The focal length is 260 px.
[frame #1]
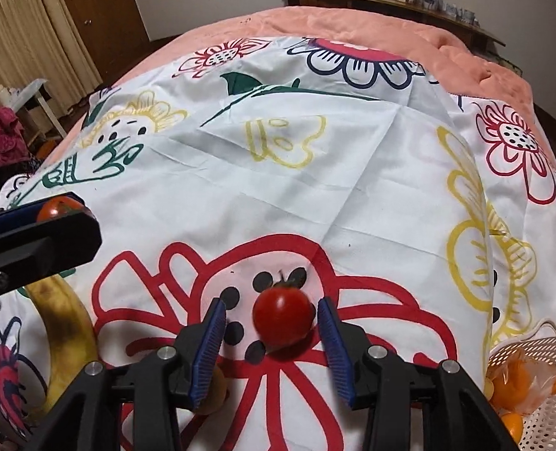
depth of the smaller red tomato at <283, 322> 10.7 centimetres
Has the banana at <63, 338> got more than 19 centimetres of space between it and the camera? no
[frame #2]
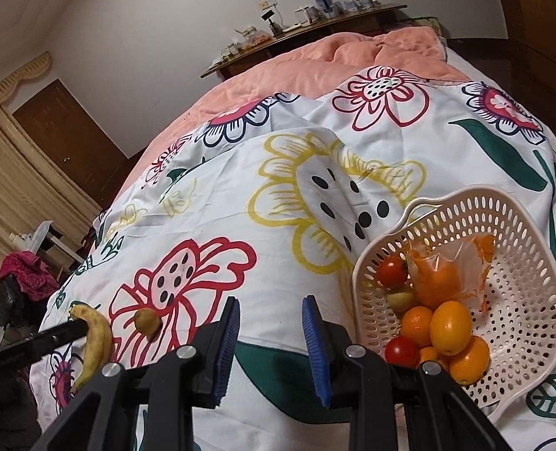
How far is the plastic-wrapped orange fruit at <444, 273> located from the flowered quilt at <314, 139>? 23.2 centimetres
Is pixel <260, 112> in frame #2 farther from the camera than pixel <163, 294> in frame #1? yes
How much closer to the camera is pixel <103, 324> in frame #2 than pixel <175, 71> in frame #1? 21.5 centimetres
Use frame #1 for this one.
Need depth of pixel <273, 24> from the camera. 71.4 centimetres
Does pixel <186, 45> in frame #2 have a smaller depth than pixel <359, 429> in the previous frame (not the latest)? no
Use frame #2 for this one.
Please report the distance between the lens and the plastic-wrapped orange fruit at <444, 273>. 17.1 centimetres
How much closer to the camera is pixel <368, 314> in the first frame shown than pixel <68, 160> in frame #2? 236.3 centimetres
